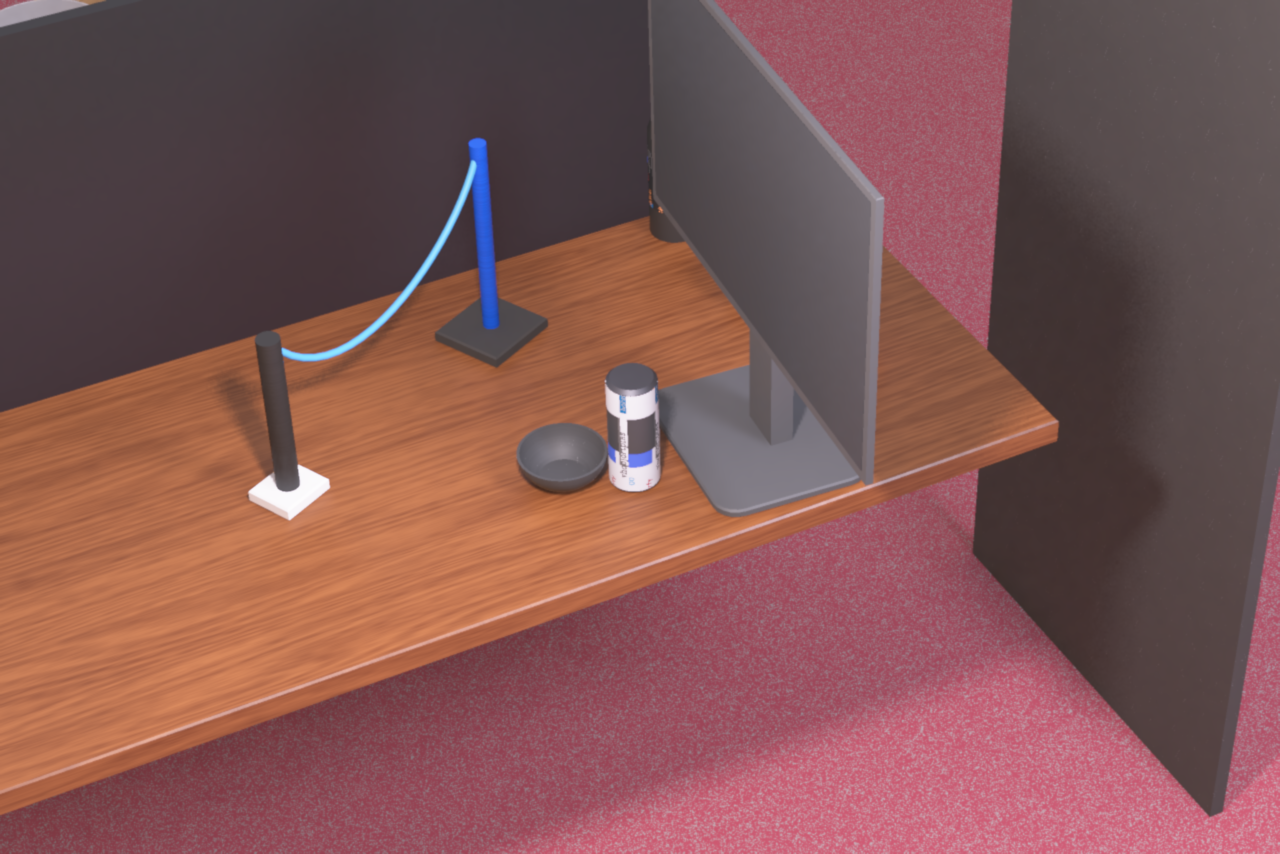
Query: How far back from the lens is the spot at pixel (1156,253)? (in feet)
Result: 10.1
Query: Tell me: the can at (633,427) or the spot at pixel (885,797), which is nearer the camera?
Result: can at (633,427)
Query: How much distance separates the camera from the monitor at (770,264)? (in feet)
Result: 8.5
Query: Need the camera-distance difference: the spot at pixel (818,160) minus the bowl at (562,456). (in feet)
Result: -1.2
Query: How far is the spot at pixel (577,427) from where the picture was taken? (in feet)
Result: 9.1
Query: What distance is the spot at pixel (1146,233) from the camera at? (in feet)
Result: 10.1
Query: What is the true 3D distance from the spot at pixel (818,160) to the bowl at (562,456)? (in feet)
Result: 1.7
